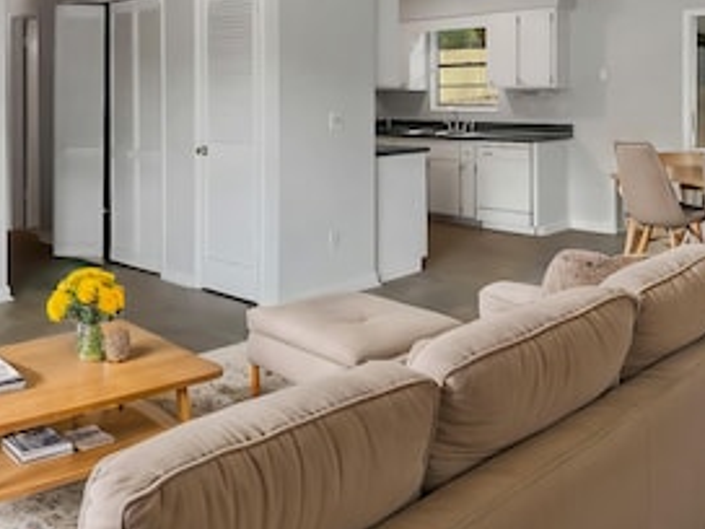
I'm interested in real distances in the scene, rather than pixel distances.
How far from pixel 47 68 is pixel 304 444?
7.27 meters

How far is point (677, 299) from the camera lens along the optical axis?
2001mm

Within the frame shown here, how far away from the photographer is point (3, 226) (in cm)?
562

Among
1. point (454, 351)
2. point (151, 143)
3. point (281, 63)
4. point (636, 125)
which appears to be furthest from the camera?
point (636, 125)

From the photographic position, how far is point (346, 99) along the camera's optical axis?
5640mm

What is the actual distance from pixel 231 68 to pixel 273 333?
2.72 m

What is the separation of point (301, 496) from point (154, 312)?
14.4ft

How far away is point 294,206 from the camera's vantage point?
5396mm

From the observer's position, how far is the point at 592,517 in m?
1.54

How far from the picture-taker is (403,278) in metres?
6.13

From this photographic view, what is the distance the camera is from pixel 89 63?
700 centimetres

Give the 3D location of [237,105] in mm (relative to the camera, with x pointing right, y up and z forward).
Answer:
(-716, 1003, 5599)

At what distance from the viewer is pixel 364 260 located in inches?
231

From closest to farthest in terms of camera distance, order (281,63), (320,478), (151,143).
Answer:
(320,478), (281,63), (151,143)

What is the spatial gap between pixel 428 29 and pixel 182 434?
8.59 m

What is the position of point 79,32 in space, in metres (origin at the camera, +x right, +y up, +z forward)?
(-2.10, 1.79, 6.95)

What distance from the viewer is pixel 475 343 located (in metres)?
1.47

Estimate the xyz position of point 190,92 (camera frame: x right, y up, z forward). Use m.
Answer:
(-1.09, 1.17, 6.04)

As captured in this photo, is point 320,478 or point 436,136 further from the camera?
point 436,136

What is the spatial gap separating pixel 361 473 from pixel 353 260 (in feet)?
15.2

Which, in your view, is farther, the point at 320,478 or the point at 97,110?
the point at 97,110

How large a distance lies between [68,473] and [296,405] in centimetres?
158
